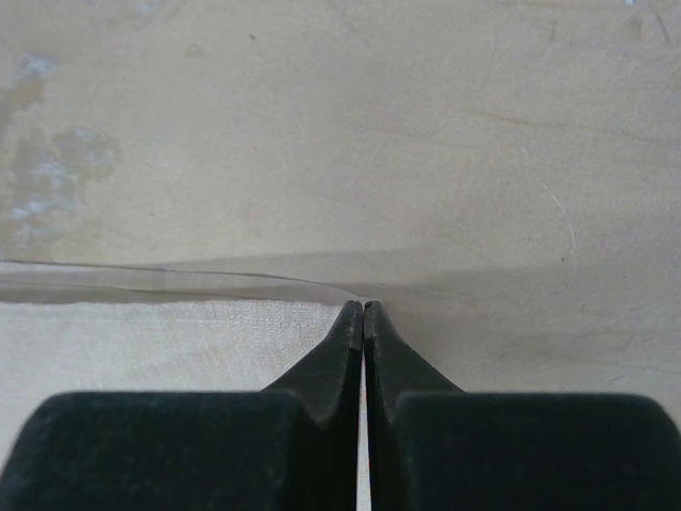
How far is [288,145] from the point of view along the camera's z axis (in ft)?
0.647

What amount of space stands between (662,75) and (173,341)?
8.84 inches

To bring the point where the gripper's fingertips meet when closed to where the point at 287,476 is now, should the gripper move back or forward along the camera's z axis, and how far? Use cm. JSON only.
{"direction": "back", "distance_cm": 11.4}

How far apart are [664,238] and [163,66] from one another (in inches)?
8.60

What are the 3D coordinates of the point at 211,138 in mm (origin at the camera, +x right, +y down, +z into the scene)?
(-56, -51, 206)

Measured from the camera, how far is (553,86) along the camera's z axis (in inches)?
6.71

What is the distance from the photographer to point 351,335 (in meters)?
0.110

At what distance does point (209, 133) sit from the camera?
0.677ft

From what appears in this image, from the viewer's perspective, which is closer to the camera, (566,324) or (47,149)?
(566,324)

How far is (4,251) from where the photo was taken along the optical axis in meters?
0.235

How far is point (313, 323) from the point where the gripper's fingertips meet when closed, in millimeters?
49

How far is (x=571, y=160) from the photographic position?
169 mm

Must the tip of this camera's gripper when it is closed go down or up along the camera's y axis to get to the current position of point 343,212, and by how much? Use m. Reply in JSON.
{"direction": "up", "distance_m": 0.035}

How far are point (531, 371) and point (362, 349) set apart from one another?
3.92 inches

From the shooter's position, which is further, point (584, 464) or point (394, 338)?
point (394, 338)

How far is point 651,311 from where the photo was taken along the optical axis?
0.534 feet

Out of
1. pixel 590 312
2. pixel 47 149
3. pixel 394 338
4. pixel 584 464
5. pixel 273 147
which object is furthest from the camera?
pixel 47 149

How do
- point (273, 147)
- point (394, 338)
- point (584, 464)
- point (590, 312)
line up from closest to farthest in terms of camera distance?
point (584, 464)
point (394, 338)
point (590, 312)
point (273, 147)

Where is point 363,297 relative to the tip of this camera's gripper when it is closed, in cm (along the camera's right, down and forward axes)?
(0.2, -0.1, 4.0)

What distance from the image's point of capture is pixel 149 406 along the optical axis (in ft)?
0.113

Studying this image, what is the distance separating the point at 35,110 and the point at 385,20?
17.1cm

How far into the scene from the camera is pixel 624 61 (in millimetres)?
164

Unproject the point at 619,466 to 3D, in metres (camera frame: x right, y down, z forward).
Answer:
(0.019, 0.014, 0.029)

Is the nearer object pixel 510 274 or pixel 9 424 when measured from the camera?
pixel 510 274

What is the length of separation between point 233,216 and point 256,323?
0.155 feet

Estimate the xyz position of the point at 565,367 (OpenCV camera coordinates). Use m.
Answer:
(0.086, 0.043, 0.170)

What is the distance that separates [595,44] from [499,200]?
0.067m
